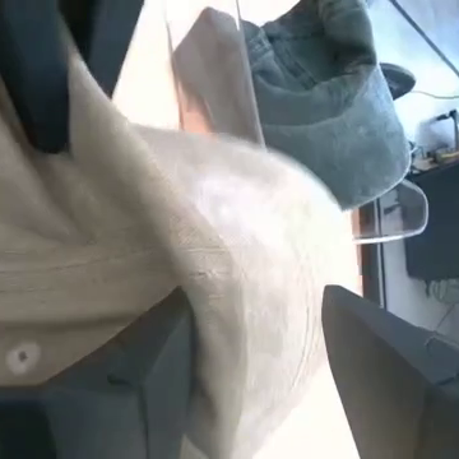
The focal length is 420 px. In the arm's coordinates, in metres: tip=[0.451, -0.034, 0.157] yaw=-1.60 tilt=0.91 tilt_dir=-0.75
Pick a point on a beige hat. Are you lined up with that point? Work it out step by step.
Beige hat: at (4, 249)
Going straight down, the gripper lands at: (263, 302)
Gap right in the image ≈ -0.058 m
Gap up in the image ≈ 0.010 m
Image right, in the arm's axes = (cos(yaw), sin(yaw)) = (cos(-1.60), sin(-1.60)) = (-0.029, -1.000)
Image up, in the arm's axes = (-sin(yaw), cos(yaw)) = (1.000, -0.029)
Move = gap right × image right + gap up × image up = -0.058 × (-0.029, -1.000) + 0.010 × (1.000, -0.029) = (0.012, 0.058) m
Target = tip + move = (0.451, -0.034) + (0.012, 0.058) = (0.463, 0.024) m
Distance to move = √(0.012² + 0.058²) = 0.059 m
Lined up (within 0.02 m)? 0.059 ≥ 0.02, so no
